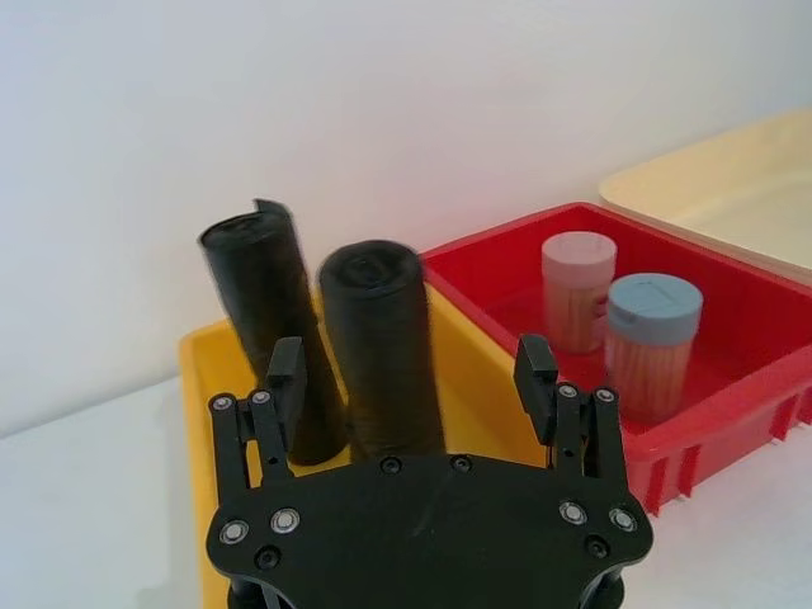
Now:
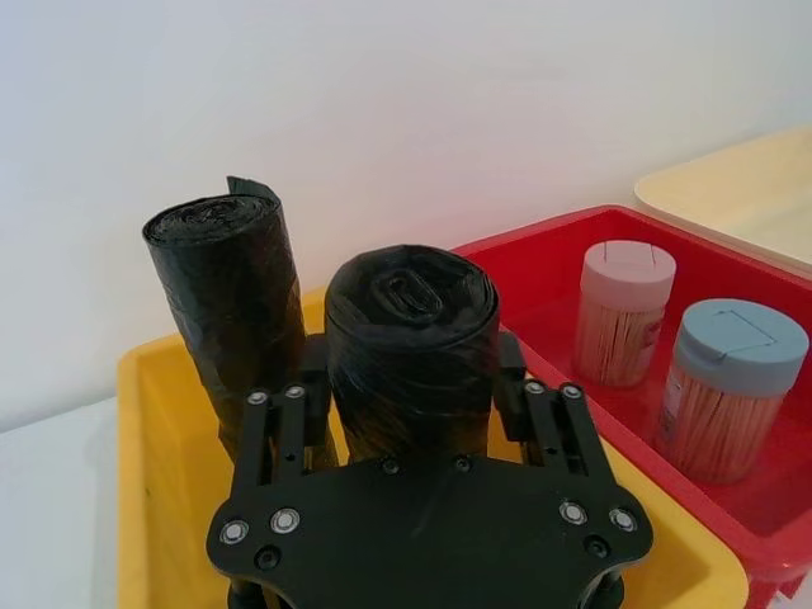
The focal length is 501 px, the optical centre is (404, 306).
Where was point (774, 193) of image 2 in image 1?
[738, 176]
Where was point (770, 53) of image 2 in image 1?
[718, 50]
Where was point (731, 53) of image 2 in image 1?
[678, 54]
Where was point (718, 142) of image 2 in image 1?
[679, 134]
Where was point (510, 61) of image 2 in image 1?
[467, 85]
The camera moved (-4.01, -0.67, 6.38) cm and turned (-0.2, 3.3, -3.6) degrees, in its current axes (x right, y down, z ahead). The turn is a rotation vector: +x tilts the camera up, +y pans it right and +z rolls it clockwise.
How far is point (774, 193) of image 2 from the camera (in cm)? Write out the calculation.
Same point in image 1: (738, 176)
Lens distortion: small
With the camera's turn undone = (738, 176) rotated by (0.2, -3.3, 3.6) degrees = (705, 198)
Parallax in x = 705 − 774 = -69 px
Pixels from centre = 705 − 404 = 301 px
Depth = (focal length × move right − pixels from centre × move ahead) ÷ parallax = (501 × (-4.01) − 301 × 6.38) ÷ (-69) = (-2009.01 − 1920.38) ÷ (-69) = -3929.39 ÷ (-69) = 56.9 cm
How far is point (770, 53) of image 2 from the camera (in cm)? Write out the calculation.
Same point in image 1: (718, 50)
Lens distortion: small
With the camera's turn undone = (718, 50) rotated by (0.2, -3.3, 3.6) degrees = (694, 75)
Parallax in x = 694 − 770 = -76 px
Pixels from centre = 694 − 404 = 290 px
Depth = (focal length × move right − pixels from centre × move ahead) ÷ parallax = (501 × (-4.01) − 290 × 6.38) ÷ (-76) = (-2009.01 − 1850.2) ÷ (-76) = -3859.21 ÷ (-76) = 50.8 cm
